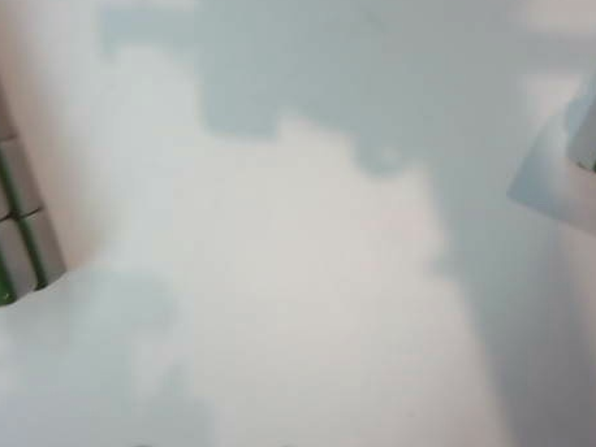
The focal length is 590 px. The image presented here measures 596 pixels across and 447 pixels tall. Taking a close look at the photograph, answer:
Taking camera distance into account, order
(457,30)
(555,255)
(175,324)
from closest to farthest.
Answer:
(457,30) < (555,255) < (175,324)

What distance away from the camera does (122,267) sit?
26.4 cm

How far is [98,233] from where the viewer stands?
26.0 centimetres

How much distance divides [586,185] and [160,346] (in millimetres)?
191

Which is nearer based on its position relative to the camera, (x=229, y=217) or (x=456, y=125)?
(x=456, y=125)

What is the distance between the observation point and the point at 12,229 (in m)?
0.233

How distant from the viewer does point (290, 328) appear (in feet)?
0.856

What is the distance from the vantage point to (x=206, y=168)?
0.800 feet

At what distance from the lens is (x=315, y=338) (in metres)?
0.261

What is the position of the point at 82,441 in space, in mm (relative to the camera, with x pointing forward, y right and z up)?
(296, -110, -112)

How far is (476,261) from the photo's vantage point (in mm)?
241

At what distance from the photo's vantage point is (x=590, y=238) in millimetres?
232

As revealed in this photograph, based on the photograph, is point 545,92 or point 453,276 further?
point 453,276

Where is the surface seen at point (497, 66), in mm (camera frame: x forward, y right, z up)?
(217, 71, 56)

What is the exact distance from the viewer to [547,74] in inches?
8.51

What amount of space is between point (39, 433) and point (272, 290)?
15.2 cm

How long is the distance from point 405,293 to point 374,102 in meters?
0.080

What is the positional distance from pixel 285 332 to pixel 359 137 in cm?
9.2

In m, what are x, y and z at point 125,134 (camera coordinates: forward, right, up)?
(0.244, -0.072, 0.037)

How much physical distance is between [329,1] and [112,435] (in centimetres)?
22.8

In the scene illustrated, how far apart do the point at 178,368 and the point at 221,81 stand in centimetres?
13.5

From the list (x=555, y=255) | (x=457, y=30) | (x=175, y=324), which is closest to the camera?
(x=457, y=30)

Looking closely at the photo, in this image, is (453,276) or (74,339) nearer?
(453,276)
